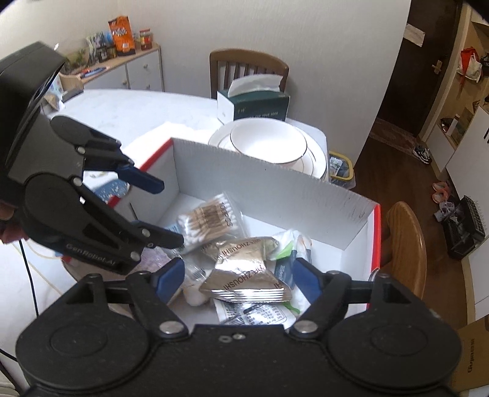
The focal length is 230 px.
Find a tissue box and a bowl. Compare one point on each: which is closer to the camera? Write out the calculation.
Tissue box: at (259, 103), depth ≈ 44.9 cm
Bowl: at (274, 141), depth ≈ 35.2 cm
Compare the depths: 35.2 < 44.9
Closer to the camera: bowl
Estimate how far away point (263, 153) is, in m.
0.351
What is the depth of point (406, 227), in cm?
33.2
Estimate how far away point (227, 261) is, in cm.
22.5
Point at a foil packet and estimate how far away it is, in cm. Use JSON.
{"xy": [240, 277], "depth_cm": 21.4}
